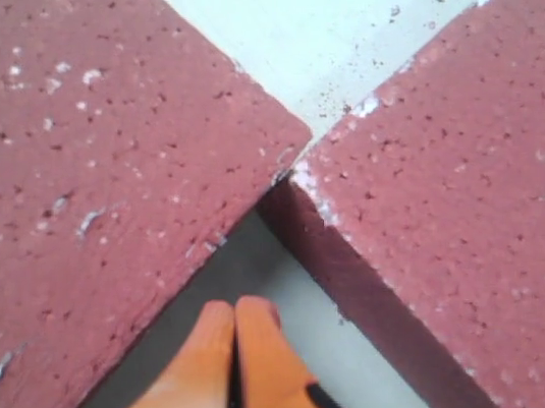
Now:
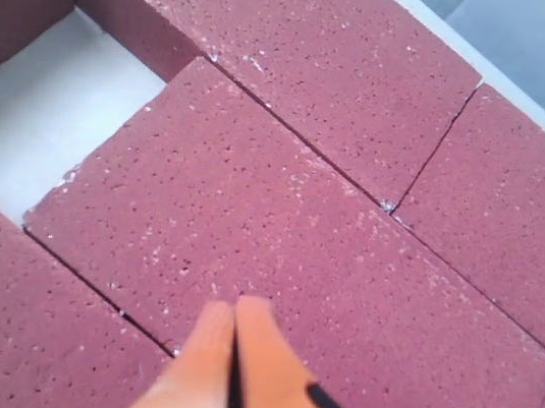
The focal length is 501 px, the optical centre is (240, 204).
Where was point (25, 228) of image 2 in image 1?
out of view
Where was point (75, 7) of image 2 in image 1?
[299, 267]
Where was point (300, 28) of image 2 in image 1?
out of view
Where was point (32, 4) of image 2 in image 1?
hidden
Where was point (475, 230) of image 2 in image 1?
out of view
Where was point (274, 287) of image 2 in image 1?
out of view
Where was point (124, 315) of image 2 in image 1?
out of view
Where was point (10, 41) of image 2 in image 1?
hidden
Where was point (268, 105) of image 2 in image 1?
out of view
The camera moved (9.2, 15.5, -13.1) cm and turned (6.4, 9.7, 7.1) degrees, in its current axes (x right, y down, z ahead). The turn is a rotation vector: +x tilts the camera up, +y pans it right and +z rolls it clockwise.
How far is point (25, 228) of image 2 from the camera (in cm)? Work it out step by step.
In image 1: out of view, so can't triangulate
Depth ≈ 20.4 cm
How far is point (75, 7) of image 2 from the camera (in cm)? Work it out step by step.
In image 1: (299, 267)
Lens distortion: small
Without the rotation = (299, 267) rotated by (-6.4, -9.7, -7.1) degrees = (225, 322)
Shift in y = 322 - 7 = 315 px
Pixels from centre = 322 - 204 = 118 px
Depth = (focal length × move down - pixels from centre × move ahead) / shift = (501 × 15.5 - 118 × (-13.1)) / 315 = (7765.5 - (-1545.8)) / 315 = 9311.3 / 315 = 29.6 cm
